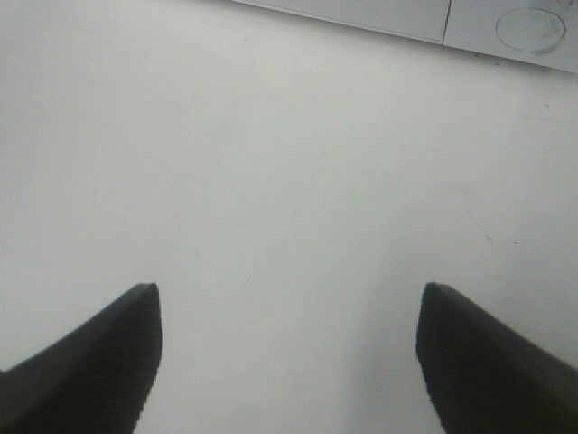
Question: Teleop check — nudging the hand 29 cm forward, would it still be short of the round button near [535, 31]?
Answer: No

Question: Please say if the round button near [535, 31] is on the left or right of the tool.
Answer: To bring the tool in line with the round button near [535, 31], nudge it right.

